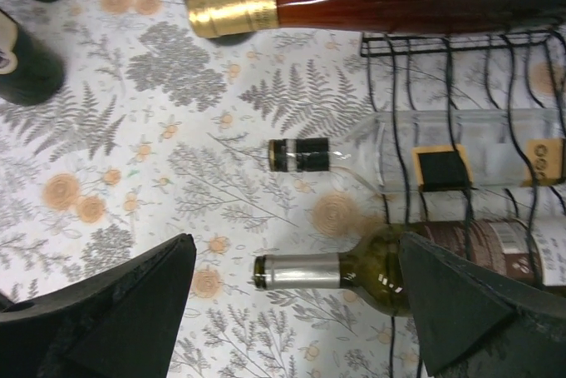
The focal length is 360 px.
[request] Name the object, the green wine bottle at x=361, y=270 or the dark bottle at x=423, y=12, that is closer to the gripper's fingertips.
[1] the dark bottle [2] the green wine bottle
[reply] [2]
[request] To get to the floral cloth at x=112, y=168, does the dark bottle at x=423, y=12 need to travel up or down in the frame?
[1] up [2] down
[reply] [2]
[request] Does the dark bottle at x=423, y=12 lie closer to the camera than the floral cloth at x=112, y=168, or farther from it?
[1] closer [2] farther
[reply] [1]
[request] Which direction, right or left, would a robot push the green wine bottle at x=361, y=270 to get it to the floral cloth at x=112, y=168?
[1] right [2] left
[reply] [2]
